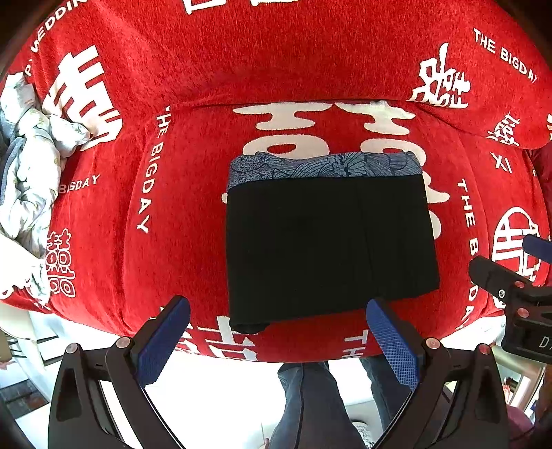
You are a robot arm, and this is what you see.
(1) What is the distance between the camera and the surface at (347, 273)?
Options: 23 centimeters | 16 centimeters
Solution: 23 centimeters
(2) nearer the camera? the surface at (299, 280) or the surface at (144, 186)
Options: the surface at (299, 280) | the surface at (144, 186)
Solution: the surface at (299, 280)
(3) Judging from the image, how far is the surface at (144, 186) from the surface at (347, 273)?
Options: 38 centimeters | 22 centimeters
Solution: 38 centimeters
